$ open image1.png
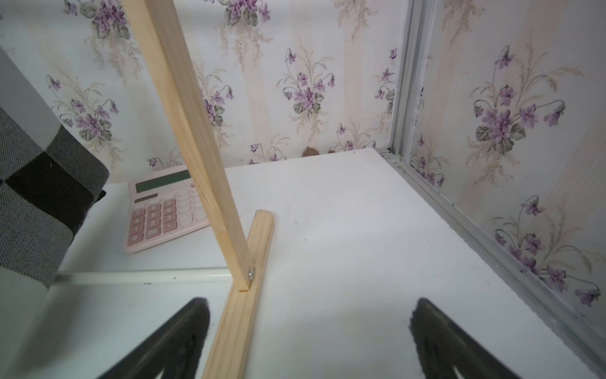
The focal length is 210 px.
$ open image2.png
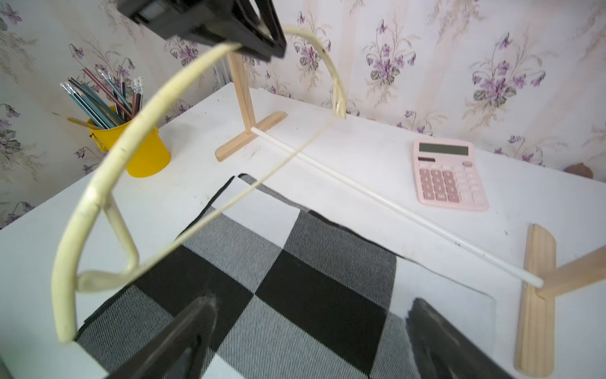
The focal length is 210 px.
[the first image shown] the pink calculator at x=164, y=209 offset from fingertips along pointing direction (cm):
22.1
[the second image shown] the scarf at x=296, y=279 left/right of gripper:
left
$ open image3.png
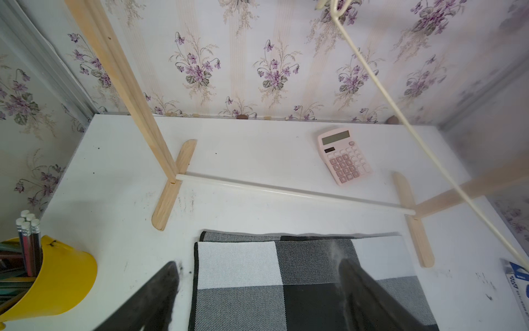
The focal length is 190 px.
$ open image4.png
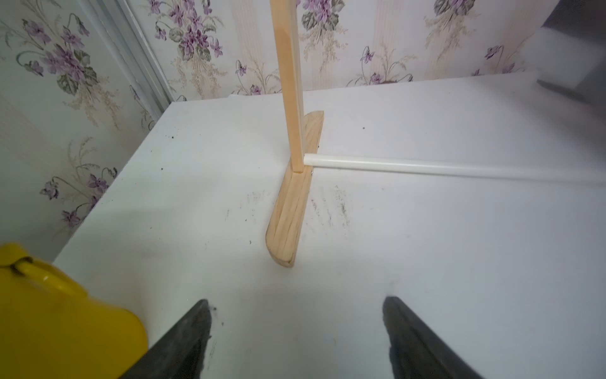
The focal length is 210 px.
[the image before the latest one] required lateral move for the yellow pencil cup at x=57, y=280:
left
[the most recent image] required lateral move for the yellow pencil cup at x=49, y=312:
left
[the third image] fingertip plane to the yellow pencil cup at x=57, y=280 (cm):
10.6
